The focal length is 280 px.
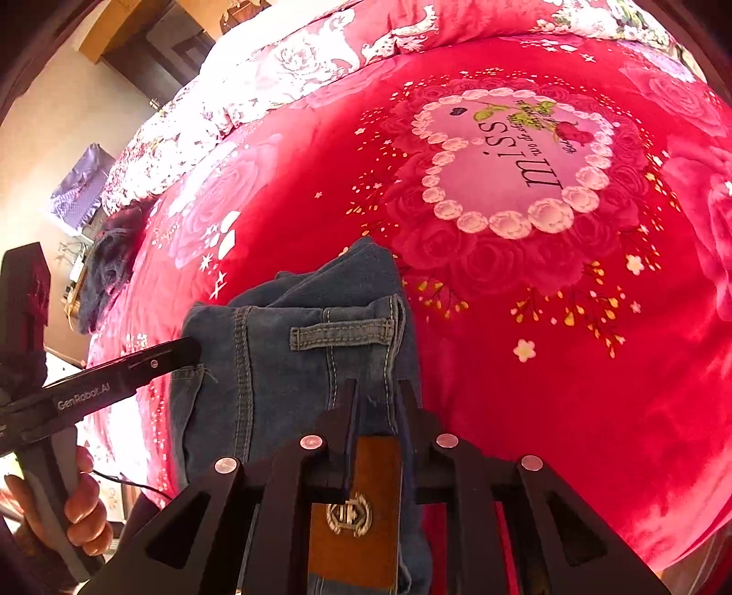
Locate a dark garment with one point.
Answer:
(110, 270)

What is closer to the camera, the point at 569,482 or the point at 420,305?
the point at 569,482

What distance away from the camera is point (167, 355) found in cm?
16.6

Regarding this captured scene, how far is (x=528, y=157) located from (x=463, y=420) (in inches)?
8.88

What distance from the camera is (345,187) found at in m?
0.273

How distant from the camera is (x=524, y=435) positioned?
5.16 inches

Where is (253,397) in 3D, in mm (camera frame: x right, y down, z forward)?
(-75, 53, 165)

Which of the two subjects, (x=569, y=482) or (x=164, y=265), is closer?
(x=569, y=482)

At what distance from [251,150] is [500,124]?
444 mm

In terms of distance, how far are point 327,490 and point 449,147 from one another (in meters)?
0.288

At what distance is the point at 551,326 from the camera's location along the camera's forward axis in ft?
0.479

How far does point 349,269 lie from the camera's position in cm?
17.9

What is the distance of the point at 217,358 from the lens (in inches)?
7.13

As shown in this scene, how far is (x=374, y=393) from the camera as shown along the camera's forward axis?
0.144 m

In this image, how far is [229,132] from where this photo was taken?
1.880 feet

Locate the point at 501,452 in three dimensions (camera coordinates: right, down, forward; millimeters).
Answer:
(73, 77, 133)

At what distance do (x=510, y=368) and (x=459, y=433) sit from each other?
0.158ft

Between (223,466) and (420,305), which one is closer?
(223,466)
